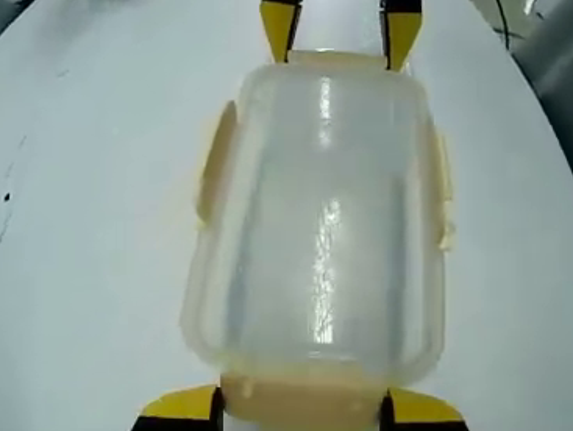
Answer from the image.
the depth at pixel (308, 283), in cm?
15.4 cm, roughly.
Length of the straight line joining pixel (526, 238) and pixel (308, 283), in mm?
Roughly 183 mm in a straight line.
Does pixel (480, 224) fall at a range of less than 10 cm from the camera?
Nope.
